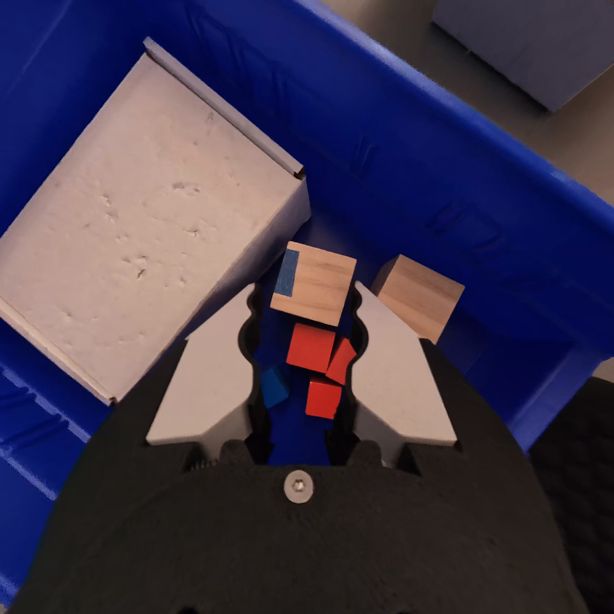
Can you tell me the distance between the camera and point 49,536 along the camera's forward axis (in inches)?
1.87

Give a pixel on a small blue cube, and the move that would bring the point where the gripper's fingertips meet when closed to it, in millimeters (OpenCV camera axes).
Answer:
(273, 387), offset (-20, 64, 6)

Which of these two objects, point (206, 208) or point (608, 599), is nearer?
point (206, 208)

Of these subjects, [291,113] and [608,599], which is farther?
[608,599]

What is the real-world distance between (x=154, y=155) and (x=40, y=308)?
97 millimetres

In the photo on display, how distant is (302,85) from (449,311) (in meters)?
0.124

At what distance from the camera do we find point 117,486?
5.4cm

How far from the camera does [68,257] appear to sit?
132 millimetres

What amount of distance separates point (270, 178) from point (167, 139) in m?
0.056

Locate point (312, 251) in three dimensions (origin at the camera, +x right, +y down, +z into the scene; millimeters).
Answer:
(3, -29, 137)

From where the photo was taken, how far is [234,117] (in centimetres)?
12.6

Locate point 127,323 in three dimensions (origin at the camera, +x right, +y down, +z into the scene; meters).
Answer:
(-0.090, 0.008, 0.130)

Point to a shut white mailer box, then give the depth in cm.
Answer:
(139, 212), 13.0 cm

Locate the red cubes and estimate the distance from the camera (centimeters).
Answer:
[310,347], 15.3 centimeters

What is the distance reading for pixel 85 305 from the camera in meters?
0.131

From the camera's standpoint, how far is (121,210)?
0.429ft

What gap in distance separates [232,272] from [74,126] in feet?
0.381

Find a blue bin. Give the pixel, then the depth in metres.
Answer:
[382,139], 0.101 metres

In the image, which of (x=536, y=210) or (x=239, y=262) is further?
(x=239, y=262)

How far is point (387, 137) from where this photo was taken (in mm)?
98

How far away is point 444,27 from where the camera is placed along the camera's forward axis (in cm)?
17.1
